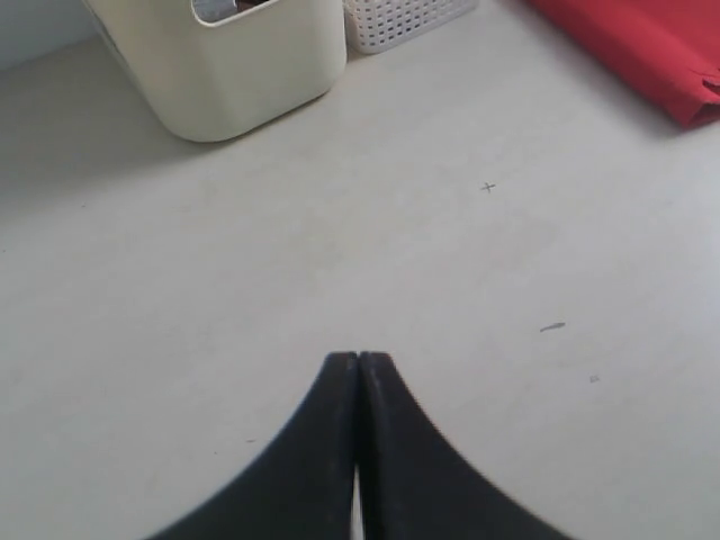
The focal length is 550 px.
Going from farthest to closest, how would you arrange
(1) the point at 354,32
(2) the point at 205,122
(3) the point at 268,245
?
(1) the point at 354,32 > (2) the point at 205,122 > (3) the point at 268,245

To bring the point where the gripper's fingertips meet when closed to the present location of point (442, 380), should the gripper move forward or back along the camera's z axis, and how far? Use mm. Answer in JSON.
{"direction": "forward", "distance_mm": 157}

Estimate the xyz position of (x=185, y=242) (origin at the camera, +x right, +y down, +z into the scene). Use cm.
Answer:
(-11.1, -0.2, 35.5)

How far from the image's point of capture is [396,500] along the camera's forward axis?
0.07m

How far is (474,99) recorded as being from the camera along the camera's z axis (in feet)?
1.34

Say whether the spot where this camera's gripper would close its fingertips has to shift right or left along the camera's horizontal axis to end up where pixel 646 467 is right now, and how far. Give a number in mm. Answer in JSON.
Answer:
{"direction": "right", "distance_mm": 123}

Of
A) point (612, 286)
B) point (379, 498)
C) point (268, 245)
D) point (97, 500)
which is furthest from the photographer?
point (268, 245)

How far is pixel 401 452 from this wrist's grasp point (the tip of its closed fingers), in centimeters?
4.2

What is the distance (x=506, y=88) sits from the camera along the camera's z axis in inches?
16.26

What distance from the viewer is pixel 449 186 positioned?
1.175 feet

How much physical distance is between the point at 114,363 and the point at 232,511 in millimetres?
273

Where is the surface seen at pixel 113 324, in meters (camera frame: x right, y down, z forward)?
(-0.141, 0.046, 0.322)

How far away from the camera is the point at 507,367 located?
0.908 feet

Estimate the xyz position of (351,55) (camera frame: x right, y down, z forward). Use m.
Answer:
(-0.005, -0.158, 0.463)

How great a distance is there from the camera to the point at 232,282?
330 mm

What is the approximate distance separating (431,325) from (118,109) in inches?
12.65

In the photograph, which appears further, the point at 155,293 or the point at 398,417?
the point at 155,293

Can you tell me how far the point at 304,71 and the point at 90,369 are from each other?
0.24 metres

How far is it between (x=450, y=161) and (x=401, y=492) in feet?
1.05

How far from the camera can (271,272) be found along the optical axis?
0.33 metres

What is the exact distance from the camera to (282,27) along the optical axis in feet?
1.20

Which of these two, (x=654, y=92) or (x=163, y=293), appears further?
(x=654, y=92)

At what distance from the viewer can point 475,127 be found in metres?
0.39

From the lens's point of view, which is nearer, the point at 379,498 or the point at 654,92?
the point at 379,498

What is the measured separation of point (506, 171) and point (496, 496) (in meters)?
0.31

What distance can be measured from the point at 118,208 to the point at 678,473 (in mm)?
355

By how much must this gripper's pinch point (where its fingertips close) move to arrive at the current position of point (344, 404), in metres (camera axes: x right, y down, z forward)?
(-0.004, -0.005, -0.028)
